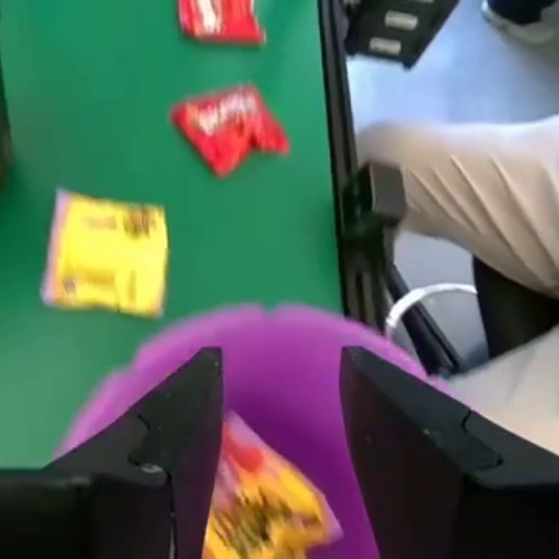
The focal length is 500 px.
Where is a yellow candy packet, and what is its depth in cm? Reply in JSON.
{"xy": [109, 246], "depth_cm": 33.8}
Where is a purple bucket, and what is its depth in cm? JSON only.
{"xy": [281, 343], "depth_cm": 21.2}
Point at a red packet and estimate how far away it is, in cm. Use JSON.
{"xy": [230, 126], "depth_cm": 39.5}
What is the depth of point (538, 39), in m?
1.975
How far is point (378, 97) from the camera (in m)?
1.659
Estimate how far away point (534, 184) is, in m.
0.636
